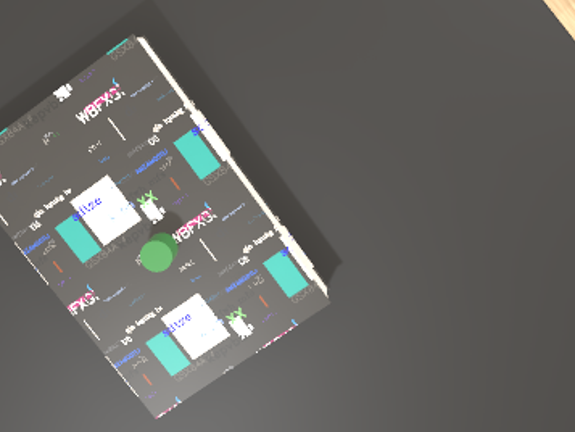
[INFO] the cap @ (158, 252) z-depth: 17 in
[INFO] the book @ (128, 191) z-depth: 18 in
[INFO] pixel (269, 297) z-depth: 18 in
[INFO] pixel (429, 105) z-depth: 18 in
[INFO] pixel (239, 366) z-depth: 20 in
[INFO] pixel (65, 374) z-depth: 20 in
